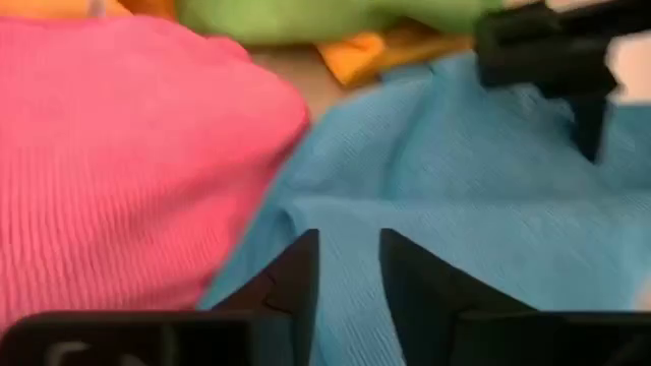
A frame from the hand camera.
Q: Compared with panning right, does panning the camera left carry less or more chance of the pink towel at pixel x=153, y=127 blocking the middle of the view?
a. less
b. more
A: b
Q: Swinging the camera to the right, is the pink towel at pixel x=153, y=127 lost from view earlier or later than the middle of the current shot?
a. later
b. earlier
A: b
Q: Is the blue towel at pixel x=441, y=159 farther from the left or right edge of the photo?
a. left
b. right
A: a
